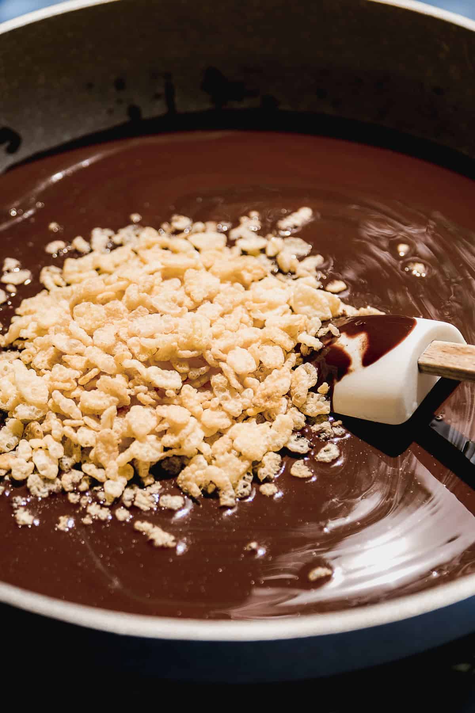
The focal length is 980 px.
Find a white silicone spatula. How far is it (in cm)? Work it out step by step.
Pixel: (394, 364)
Endpoints: (335, 380), (474, 346)
Apparent span = sqrt((474 - 335)^2 + (380 - 346)^2) = 143 px
Actual span ≈ 7.5 cm
Distance = focal length * actual span / apparent span = 980 * 7.5 / 143 = 51.4 cm
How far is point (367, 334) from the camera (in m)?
0.525
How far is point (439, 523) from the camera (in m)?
0.489
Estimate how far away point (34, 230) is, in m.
0.638
